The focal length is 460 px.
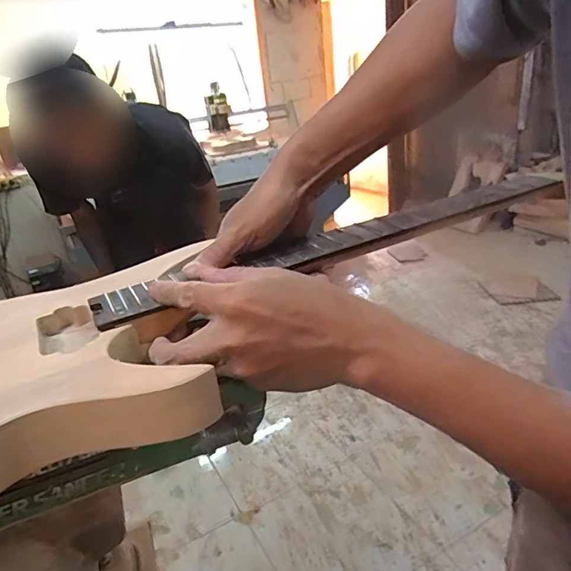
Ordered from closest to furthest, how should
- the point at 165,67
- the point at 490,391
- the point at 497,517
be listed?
the point at 490,391 < the point at 497,517 < the point at 165,67

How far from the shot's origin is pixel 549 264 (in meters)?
2.489

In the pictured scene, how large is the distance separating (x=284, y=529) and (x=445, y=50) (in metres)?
1.276

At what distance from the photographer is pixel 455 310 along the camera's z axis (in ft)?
7.694

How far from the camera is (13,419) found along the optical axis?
247mm

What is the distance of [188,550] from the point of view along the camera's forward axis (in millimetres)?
1276

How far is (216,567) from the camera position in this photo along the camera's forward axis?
1.218 m

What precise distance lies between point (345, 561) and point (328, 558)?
46mm

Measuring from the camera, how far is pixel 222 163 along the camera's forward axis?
2.544 m

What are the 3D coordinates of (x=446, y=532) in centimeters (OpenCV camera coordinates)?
(43.4, 66.9, 125.3)

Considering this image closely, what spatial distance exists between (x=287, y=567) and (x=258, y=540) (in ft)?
0.364

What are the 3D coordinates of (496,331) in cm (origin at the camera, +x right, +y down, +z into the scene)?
(95.5, 20.8, 214.1)

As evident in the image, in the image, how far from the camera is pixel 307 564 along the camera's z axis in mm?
1211

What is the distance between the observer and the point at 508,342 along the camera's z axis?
2.042m

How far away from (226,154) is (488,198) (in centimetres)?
228.9

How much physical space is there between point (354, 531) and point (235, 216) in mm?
1182

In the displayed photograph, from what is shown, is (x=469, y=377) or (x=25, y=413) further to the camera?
(x=469, y=377)

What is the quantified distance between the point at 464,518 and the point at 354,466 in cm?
34.2

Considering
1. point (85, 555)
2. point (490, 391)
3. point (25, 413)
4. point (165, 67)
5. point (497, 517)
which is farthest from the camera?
point (165, 67)

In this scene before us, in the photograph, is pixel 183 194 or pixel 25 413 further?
pixel 183 194

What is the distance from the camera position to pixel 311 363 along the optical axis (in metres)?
0.303

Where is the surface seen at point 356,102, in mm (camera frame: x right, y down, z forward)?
(62, -161, 419)

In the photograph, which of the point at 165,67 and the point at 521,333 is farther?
the point at 165,67
